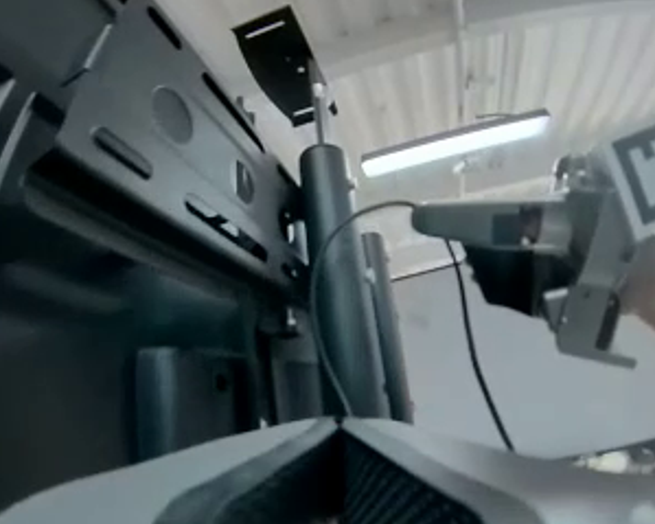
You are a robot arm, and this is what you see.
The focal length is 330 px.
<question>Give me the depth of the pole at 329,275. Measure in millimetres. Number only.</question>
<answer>248</answer>
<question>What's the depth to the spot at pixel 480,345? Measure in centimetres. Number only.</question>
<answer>121.9</answer>
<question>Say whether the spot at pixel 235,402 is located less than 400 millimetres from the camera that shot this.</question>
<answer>yes</answer>
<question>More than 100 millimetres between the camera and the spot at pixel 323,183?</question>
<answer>yes</answer>
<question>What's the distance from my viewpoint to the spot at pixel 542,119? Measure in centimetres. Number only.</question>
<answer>156.3</answer>
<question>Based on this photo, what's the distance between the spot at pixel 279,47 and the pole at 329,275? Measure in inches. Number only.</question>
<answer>17.6</answer>
